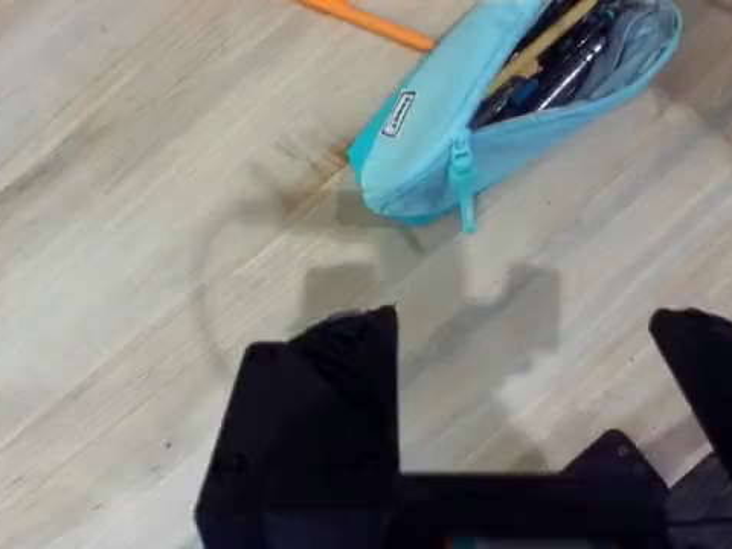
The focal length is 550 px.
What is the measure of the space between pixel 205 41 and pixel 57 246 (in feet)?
0.587

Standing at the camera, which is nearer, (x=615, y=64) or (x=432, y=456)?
(x=615, y=64)

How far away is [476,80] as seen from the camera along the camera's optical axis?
0.318 m

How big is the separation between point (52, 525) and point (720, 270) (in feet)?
1.773

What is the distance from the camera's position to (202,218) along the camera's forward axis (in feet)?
1.344

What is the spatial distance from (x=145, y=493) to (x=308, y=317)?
17.6 centimetres

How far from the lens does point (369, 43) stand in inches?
16.01

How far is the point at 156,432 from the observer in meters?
0.416

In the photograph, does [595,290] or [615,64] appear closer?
[615,64]

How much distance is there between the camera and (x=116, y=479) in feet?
1.368

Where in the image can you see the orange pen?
(366, 20)

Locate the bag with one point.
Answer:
(519, 113)

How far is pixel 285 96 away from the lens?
40.7 centimetres

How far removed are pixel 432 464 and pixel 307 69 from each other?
30.9 centimetres

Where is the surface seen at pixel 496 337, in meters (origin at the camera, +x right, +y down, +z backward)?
(0.100, 0.049, -0.420)

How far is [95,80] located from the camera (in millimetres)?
403

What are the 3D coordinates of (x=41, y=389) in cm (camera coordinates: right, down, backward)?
(-23.2, 8.3, -41.2)

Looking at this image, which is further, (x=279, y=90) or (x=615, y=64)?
(x=279, y=90)

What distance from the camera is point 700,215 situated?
1.377 ft
